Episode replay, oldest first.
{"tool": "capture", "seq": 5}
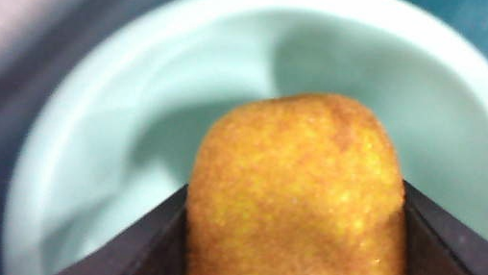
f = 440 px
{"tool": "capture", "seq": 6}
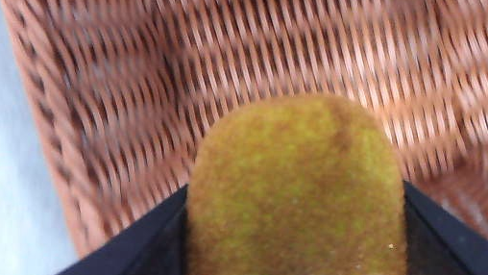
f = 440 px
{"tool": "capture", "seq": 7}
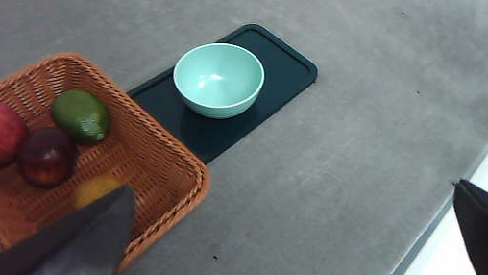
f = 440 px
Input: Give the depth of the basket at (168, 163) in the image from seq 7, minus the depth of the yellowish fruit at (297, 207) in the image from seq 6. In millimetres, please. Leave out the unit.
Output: 415
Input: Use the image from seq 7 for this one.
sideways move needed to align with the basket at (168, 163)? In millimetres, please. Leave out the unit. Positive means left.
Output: +151
